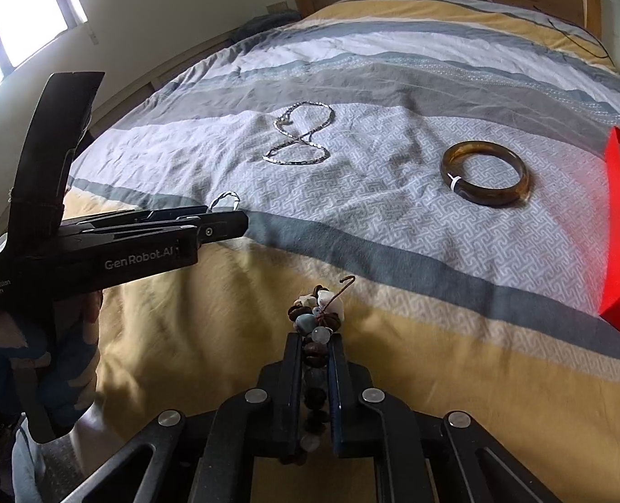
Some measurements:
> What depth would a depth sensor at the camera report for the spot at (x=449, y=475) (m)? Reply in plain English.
It's 0.043 m away.
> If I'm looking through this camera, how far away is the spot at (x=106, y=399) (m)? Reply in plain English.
0.137 m.
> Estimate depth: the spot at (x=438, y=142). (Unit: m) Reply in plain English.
I'd say 0.215 m.
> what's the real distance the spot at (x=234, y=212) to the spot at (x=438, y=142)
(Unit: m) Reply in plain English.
Around 0.180 m.
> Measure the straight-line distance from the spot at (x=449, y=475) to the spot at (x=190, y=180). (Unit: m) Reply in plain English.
Just about 0.306 m.
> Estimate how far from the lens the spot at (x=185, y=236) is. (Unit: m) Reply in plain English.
The depth is 0.112 m.
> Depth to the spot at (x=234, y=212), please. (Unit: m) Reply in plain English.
0.179 m.
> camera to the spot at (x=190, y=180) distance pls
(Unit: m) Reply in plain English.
About 0.272 m from the camera.
